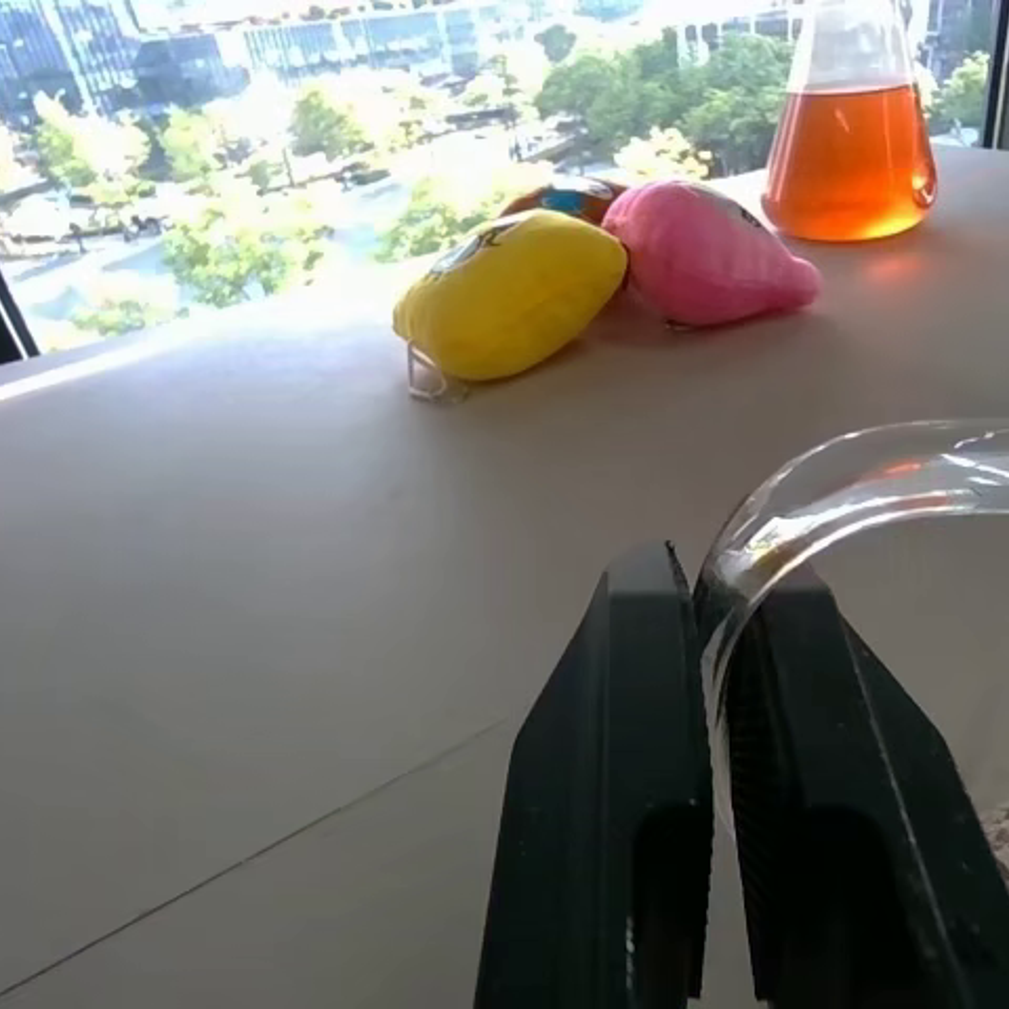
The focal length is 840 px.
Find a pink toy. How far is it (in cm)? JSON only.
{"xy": [705, 263], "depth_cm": 36.4}
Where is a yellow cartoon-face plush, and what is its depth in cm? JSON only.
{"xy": [505, 299], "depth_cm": 33.4}
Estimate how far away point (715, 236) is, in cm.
36.5
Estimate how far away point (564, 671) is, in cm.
7.4
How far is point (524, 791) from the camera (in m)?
0.065
